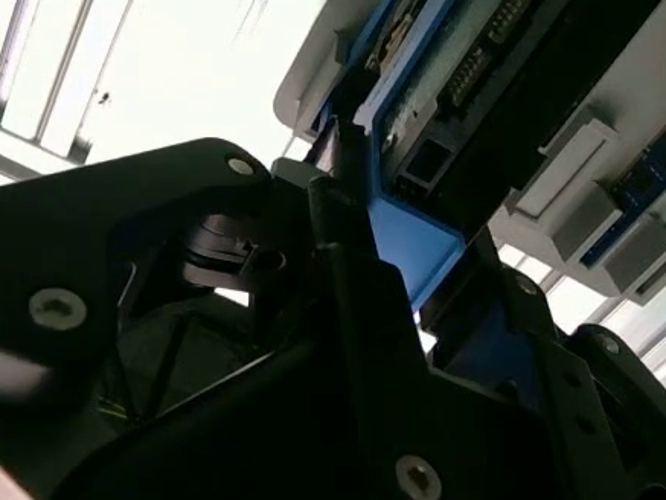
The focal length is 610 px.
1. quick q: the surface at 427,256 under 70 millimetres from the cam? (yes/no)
no
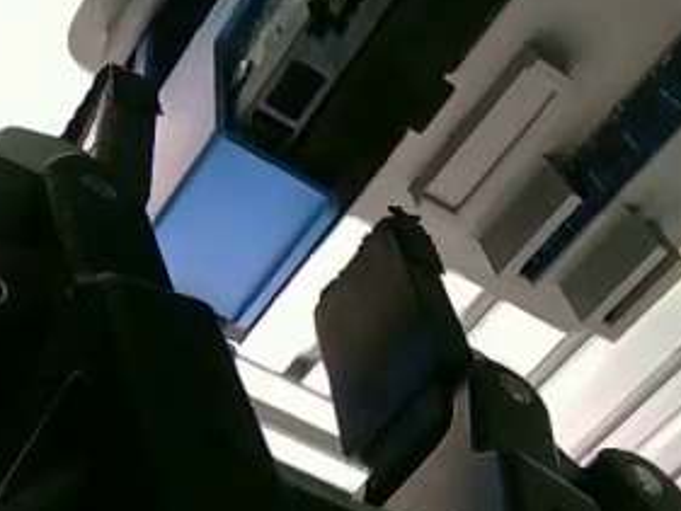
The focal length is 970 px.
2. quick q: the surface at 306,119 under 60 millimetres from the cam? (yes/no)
no
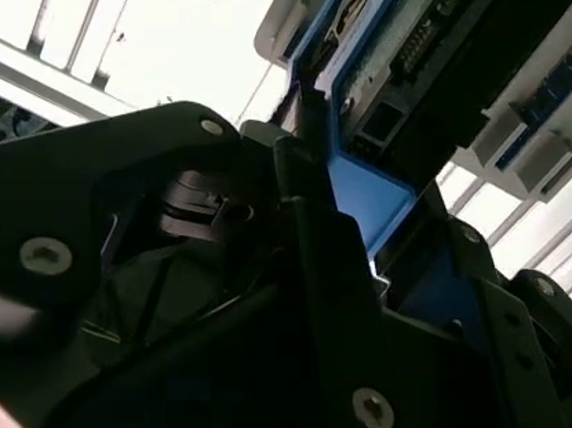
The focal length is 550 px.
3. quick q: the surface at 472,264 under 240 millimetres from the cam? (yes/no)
yes
